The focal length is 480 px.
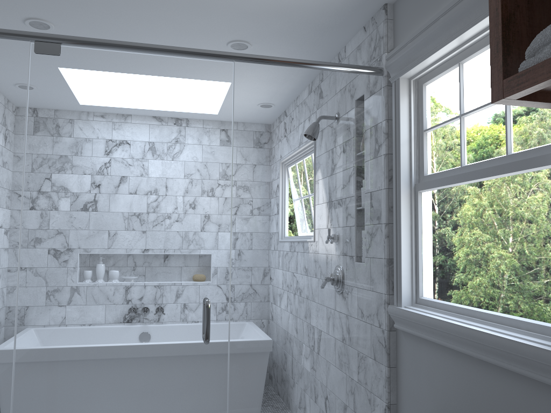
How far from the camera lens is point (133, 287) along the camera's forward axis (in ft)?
19.0

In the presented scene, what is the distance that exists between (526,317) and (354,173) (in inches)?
328

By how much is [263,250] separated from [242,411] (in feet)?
7.37

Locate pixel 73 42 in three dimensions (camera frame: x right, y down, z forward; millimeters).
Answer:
(-827, -671, 1954)

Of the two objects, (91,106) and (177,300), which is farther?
(91,106)

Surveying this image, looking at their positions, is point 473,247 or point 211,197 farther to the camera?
point 473,247

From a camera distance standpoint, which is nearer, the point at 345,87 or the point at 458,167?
the point at 458,167

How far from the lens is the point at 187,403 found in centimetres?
473

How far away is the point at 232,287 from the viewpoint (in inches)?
242

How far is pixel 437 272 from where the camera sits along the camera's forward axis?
12.9m

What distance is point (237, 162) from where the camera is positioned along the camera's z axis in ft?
23.2

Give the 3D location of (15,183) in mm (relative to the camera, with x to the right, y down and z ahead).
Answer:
(-3352, -295, 6147)

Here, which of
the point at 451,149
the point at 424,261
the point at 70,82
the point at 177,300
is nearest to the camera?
the point at 424,261

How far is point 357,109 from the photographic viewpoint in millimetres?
6262

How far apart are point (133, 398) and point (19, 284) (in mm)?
2128

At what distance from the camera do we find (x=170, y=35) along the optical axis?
8.72 feet

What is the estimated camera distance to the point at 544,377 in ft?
4.22

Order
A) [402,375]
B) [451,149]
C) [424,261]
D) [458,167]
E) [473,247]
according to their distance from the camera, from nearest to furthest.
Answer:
[458,167]
[402,375]
[424,261]
[473,247]
[451,149]

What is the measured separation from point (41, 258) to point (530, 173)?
37.9ft

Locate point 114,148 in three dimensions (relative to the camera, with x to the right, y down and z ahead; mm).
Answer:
(-2245, -806, 6647)

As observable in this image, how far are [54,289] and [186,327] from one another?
1.62 m

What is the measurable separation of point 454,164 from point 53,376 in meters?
11.8

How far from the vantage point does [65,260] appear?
19.0ft
